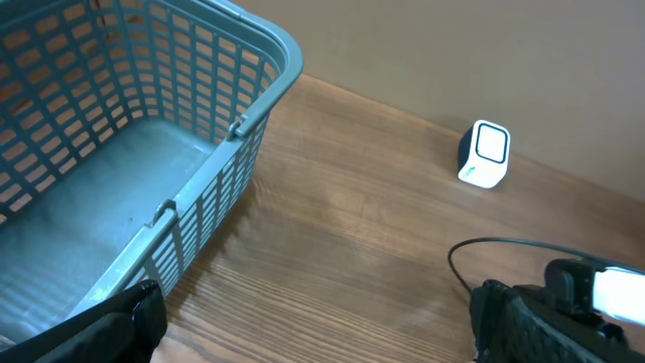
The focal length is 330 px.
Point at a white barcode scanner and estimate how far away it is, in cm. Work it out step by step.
Location: (485, 144)
Edge pixels: (480, 186), (487, 121)
Size in the image = sqrt((487 - 480)**2 + (186 - 121)**2) = 65 px
Physical size ~ 14.4 cm
Depth = focal length * physical size / size in the image = 330 * 14.4 / 65 = 73.1 cm
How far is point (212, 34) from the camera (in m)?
0.426
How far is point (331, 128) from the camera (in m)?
0.720
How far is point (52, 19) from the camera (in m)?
0.386
